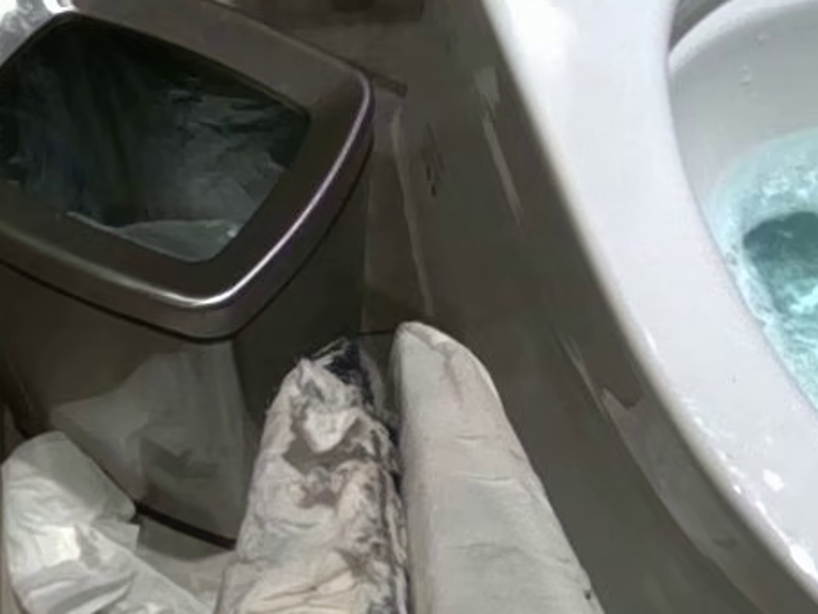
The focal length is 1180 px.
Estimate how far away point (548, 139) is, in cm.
43.8
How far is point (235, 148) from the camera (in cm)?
68.6
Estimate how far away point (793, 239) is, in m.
0.634
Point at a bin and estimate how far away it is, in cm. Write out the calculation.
Pixel: (123, 143)
Opposite edges: (12, 413), (244, 15)
Size in the image = √((244 - 12)² + (413 - 15)²) = 461 px
Actual size ≈ 28.9 cm
Depth = focal length · actual size / size in the image = 1180 · 28.9 / 461 = 74.0 cm
